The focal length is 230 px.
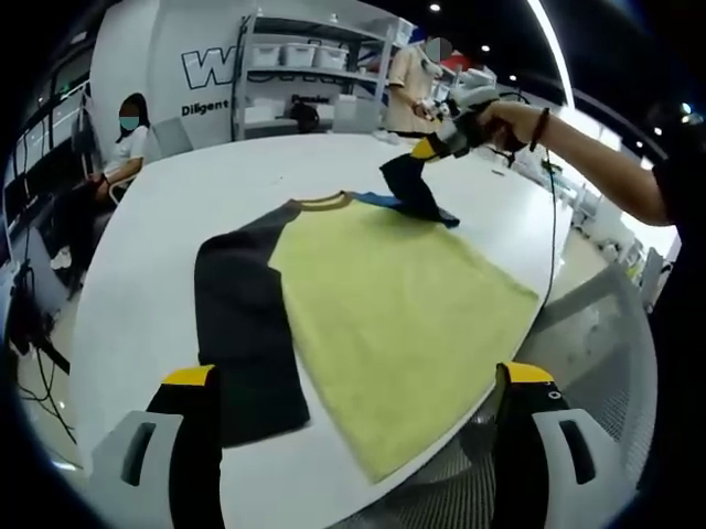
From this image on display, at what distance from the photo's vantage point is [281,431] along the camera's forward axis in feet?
0.490

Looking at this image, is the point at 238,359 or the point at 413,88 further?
the point at 413,88

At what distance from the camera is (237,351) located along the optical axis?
0.194m

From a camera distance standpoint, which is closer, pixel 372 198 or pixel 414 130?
pixel 372 198

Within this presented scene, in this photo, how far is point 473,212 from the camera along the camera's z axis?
0.555 meters

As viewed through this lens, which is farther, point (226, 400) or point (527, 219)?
point (527, 219)

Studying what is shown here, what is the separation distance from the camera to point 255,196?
44.3cm

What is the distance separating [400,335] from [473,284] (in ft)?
0.527

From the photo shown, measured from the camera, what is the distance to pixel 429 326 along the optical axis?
256 mm

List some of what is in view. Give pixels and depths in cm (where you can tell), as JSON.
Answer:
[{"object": "white table", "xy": [166, 198], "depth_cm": 40.5}, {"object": "seated person", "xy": [121, 149]}]

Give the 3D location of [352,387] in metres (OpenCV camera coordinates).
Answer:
(-0.006, 0.111, 0.190)

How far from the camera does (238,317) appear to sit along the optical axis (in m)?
0.221

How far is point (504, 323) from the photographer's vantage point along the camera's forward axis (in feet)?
0.896

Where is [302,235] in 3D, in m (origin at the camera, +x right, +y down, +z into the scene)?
(-0.086, -0.045, 0.350)

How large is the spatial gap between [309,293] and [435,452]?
215 millimetres

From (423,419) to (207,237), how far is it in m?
0.385

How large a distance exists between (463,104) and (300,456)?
0.458m

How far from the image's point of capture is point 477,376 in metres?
0.211
